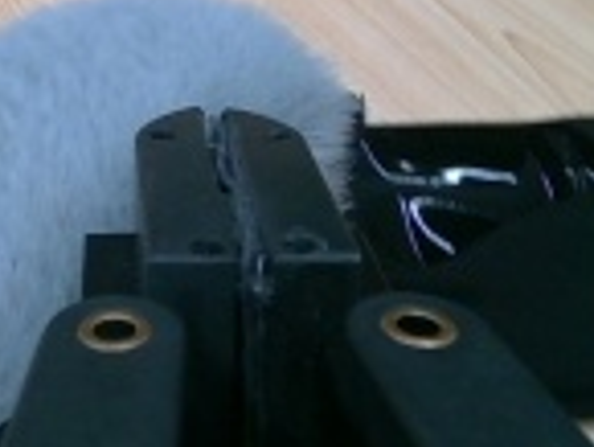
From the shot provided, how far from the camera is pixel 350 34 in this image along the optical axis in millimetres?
316

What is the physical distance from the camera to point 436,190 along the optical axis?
269 mm

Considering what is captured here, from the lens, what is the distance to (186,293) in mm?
76

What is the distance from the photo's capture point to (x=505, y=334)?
24.6 cm

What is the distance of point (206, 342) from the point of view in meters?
0.077

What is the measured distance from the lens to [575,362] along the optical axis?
246 mm
